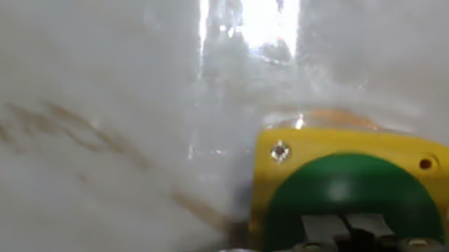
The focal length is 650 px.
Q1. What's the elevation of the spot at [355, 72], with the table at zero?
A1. 0.0 inches

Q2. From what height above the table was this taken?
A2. 11.9 inches

